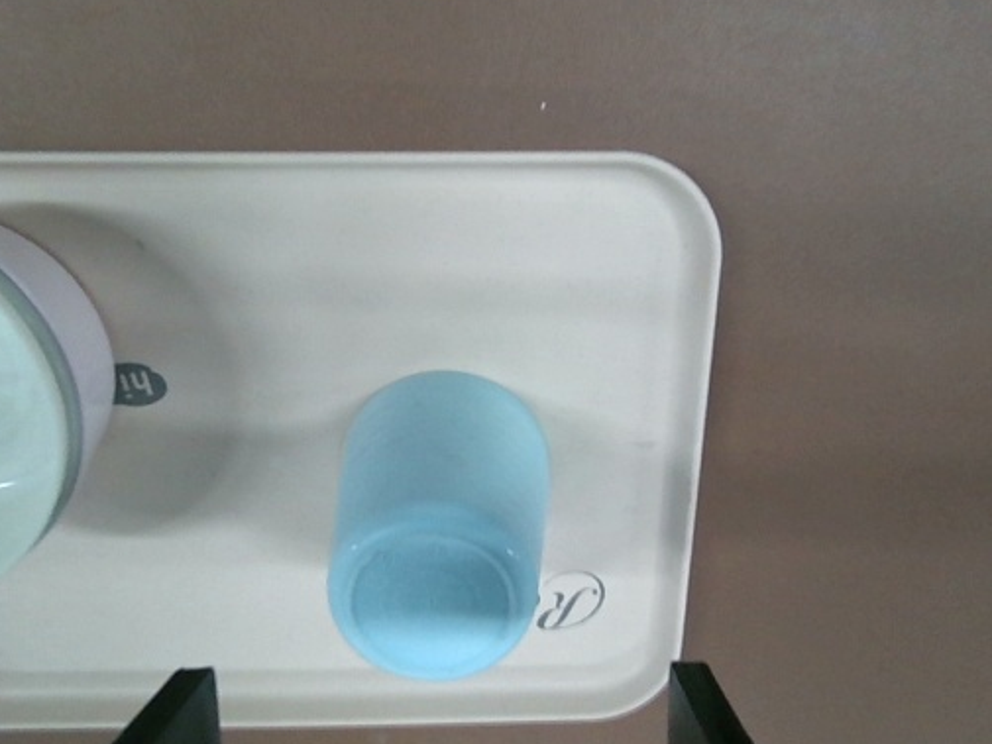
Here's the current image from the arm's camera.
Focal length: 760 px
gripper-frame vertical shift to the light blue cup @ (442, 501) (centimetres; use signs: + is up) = 3
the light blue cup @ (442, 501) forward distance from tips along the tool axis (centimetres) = 4
